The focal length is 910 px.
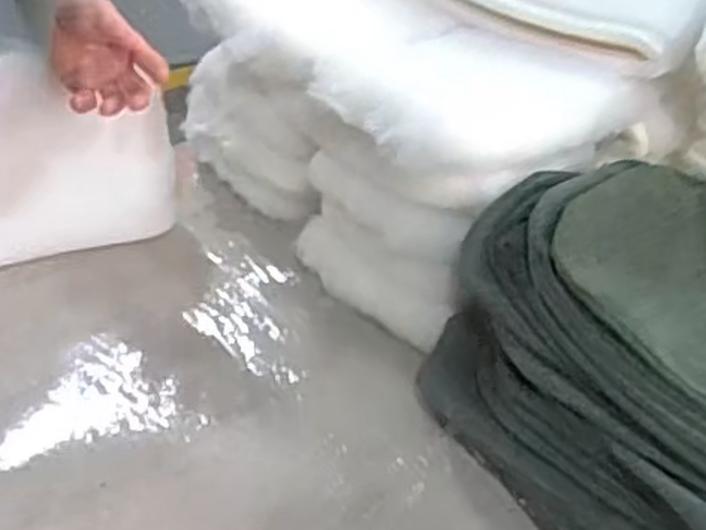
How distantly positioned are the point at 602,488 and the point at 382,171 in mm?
344

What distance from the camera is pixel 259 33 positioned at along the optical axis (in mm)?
947

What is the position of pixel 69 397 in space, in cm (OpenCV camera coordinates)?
(-26.8, 12.5, 88.6)

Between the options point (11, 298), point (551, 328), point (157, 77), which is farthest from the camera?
point (11, 298)

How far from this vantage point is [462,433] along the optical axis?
814mm

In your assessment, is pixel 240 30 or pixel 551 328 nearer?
pixel 551 328

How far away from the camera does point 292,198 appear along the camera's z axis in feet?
3.47

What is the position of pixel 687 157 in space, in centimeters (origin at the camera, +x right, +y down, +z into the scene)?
(36.8, -11.7, 97.7)

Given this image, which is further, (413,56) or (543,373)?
(413,56)

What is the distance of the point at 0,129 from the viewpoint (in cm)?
94.3

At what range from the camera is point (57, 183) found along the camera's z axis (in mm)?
991

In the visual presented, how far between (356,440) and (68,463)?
0.843 feet

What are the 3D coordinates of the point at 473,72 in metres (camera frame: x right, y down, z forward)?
(0.130, -0.207, 0.966)

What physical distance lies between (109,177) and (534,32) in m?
0.49

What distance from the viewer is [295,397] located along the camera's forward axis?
90.1cm

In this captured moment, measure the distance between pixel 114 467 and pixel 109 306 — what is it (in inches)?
8.25

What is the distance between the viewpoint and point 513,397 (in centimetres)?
79.3

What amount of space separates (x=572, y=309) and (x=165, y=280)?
46.9 centimetres

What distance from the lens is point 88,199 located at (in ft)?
3.32

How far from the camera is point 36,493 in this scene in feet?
2.62

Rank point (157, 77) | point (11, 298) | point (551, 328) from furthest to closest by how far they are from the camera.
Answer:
point (11, 298)
point (157, 77)
point (551, 328)

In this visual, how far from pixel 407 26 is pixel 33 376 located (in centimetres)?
55.2

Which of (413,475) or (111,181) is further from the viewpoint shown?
(111,181)
